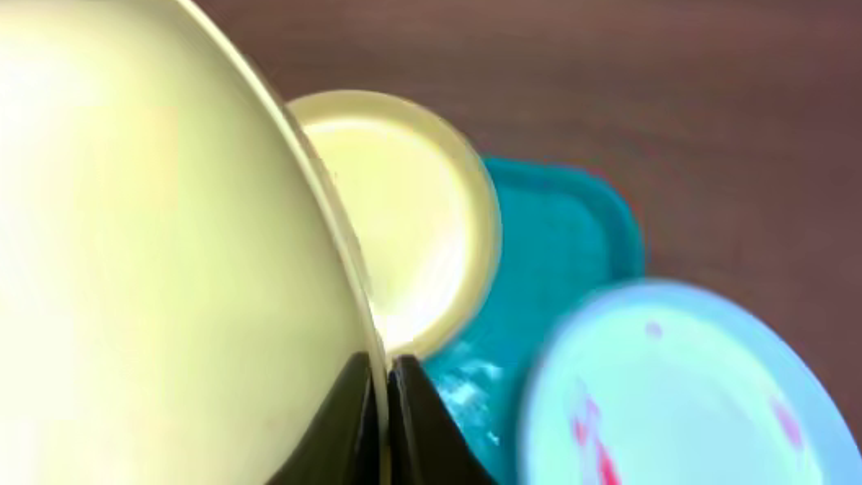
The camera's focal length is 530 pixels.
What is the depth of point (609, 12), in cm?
47.3
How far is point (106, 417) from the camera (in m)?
0.128
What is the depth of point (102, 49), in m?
0.128
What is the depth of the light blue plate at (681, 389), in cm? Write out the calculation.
True span: about 15.7 cm
Edges: (528, 382), (818, 382)
Apparent span = 818 - 528 = 290 px
Depth = focal length * true span / apparent span = 530 * 15.7 / 290 = 28.7 cm
